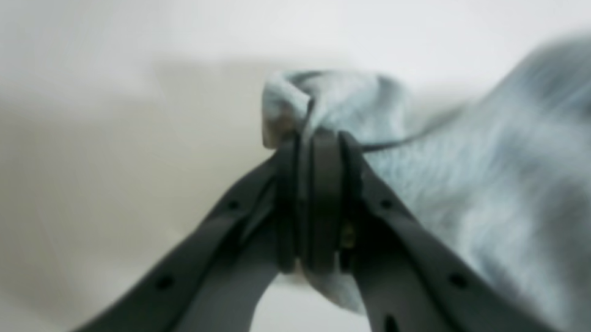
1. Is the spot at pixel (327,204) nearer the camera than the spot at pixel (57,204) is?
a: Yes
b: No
a
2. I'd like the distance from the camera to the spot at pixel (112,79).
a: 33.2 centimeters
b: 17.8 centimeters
b
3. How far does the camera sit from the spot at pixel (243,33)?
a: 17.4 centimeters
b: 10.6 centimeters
a
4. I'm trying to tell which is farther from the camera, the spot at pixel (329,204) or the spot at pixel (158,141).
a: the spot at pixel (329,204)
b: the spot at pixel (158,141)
b
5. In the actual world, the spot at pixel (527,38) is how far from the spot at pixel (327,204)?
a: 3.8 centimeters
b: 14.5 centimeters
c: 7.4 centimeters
b
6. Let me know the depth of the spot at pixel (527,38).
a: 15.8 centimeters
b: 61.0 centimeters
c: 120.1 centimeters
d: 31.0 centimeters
a
